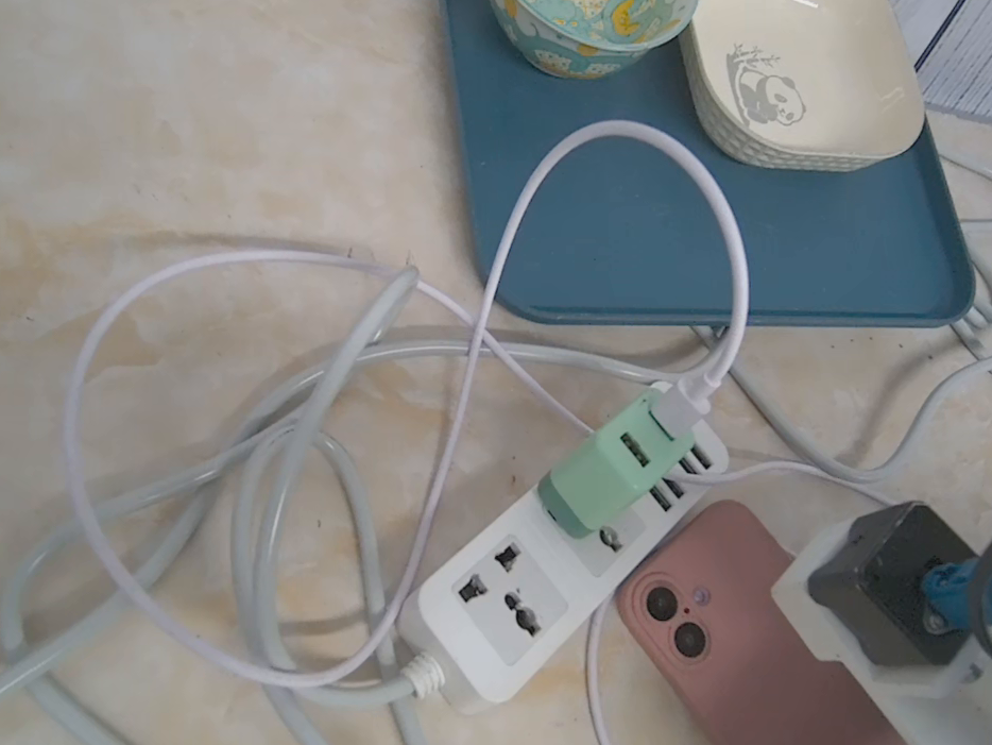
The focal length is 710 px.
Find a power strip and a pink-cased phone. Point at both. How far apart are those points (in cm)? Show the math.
Power strip: at (513, 595), depth ~ 25.7 cm
Pink-cased phone: at (774, 732), depth ~ 28.0 cm
Gap across the image ~ 11.7 cm
Depth gap = 28.0 - 25.7 = 2.3 cm
Straight-line distance = sqrt(gap across the image**2 + depth gap**2) = sqrt(11.7**2 + 2.3**2) = 11.9 cm
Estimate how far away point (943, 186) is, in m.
0.418
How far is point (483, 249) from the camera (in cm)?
33.4
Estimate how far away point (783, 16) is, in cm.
42.4
